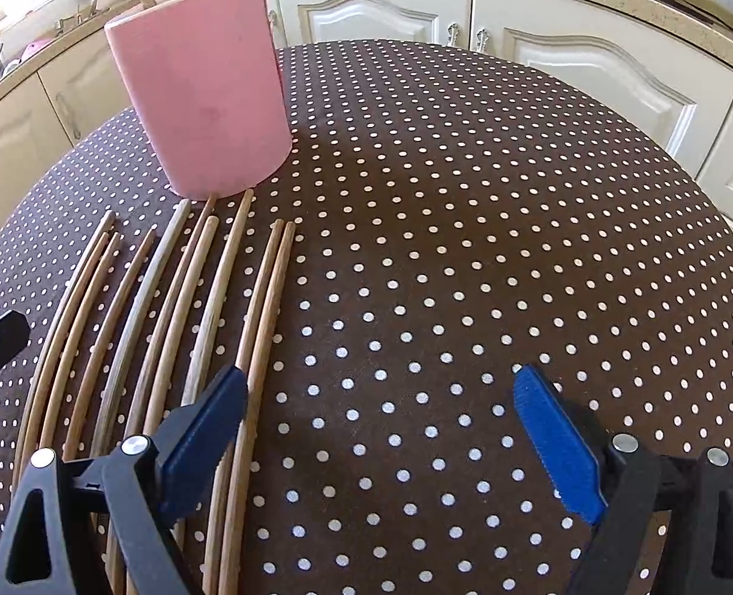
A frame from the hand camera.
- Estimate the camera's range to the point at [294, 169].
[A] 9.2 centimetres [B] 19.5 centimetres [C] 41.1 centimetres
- B
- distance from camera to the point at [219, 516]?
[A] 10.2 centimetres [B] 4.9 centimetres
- A
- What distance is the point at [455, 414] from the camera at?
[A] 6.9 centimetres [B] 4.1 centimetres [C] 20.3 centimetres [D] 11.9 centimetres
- D
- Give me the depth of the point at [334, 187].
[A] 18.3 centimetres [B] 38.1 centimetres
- A
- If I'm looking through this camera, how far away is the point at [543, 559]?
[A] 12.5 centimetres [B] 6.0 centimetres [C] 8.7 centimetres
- C
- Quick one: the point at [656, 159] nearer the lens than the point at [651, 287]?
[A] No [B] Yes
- A
